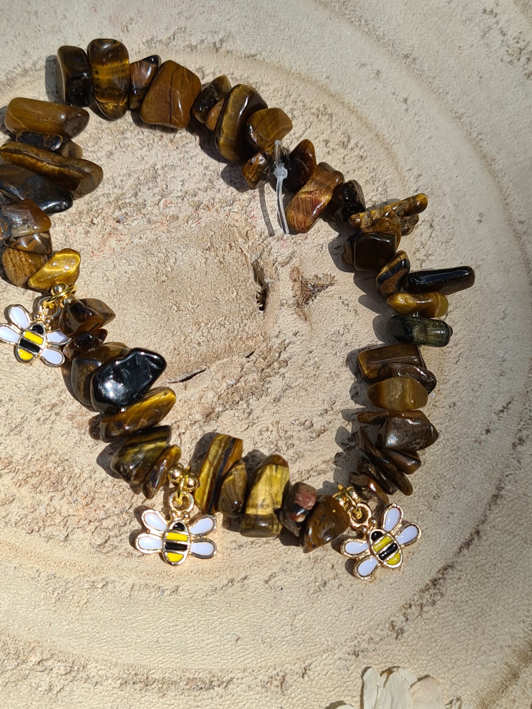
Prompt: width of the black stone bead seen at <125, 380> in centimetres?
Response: Probably around 0.8 cm.

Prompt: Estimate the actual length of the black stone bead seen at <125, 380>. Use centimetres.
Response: It measures roughly 1.5 cm.

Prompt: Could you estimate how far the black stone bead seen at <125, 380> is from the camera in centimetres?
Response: The black stone bead seen at <125, 380> sits about 13.2 cm away.

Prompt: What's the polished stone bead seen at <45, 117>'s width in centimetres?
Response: About 0.6 cm.

